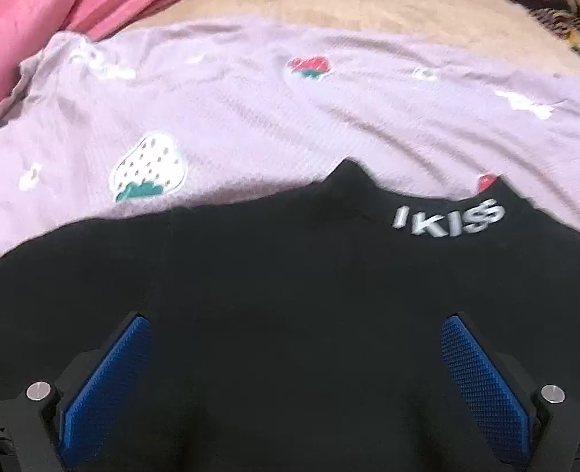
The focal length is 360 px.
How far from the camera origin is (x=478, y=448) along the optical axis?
0.13 metres

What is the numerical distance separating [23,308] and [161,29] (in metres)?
0.44

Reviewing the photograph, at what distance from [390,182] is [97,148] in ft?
0.81

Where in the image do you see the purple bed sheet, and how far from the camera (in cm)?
(295, 118), 31.5 cm

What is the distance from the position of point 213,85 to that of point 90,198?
172mm

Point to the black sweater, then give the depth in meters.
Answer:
[295,332], 0.175 meters

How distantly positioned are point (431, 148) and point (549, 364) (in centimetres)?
20.9

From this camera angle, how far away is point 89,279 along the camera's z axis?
0.18m

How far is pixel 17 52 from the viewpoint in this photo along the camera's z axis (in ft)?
1.13

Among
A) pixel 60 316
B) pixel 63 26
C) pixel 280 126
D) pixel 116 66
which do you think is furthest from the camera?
pixel 63 26

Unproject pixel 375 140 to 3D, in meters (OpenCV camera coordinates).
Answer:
(0.077, -0.085, 0.305)

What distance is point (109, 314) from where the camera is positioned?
17.3cm

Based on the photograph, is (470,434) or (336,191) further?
(336,191)

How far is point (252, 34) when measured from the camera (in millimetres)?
439

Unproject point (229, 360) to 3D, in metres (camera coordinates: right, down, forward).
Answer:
(-0.029, 0.060, 0.163)

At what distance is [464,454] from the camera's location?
0.436ft

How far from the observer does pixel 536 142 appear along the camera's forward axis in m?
0.32

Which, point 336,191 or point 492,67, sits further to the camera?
point 492,67

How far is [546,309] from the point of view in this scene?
0.626 feet
